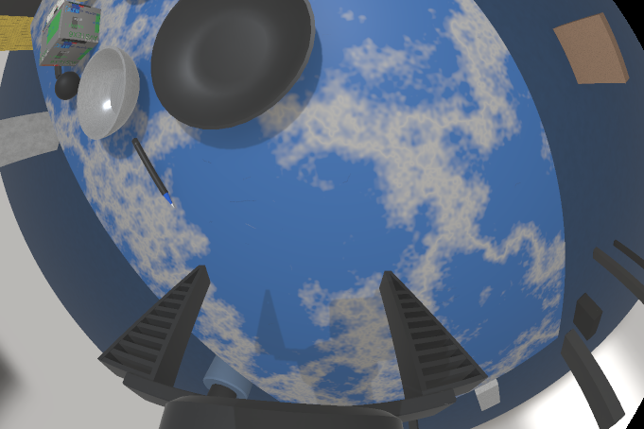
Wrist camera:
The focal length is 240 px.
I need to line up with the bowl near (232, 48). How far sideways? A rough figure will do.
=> left: 6 cm
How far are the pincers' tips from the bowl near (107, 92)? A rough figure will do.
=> 30 cm
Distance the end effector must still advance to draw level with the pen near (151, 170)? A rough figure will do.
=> 12 cm
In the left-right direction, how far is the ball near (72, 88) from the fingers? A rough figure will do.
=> left: 31 cm
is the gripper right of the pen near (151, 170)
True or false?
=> true
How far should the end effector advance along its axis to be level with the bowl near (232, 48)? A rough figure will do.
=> 13 cm
